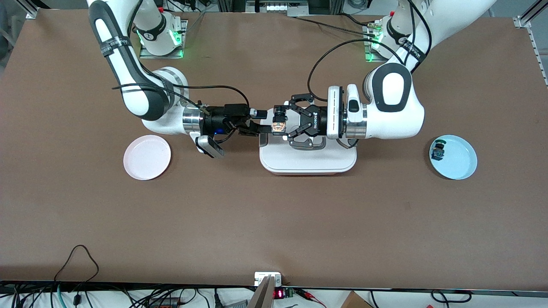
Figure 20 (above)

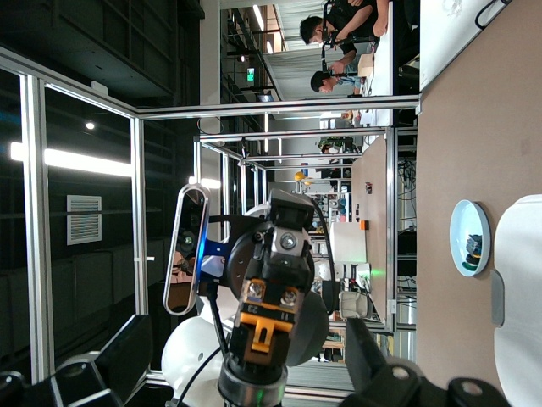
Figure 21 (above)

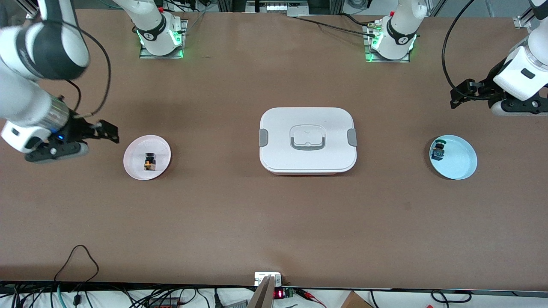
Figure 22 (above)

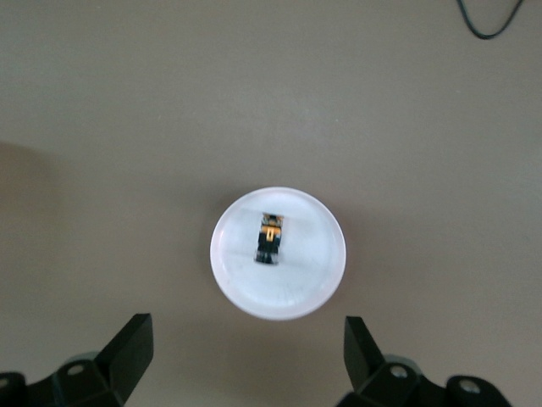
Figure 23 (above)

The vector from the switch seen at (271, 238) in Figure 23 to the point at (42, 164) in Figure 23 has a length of 34.4 cm.
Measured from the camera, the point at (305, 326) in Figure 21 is 37.3 cm away.
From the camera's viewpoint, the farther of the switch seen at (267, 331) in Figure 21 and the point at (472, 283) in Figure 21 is the point at (472, 283) in Figure 21.
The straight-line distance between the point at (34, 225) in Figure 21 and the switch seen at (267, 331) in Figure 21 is 98.6 cm.
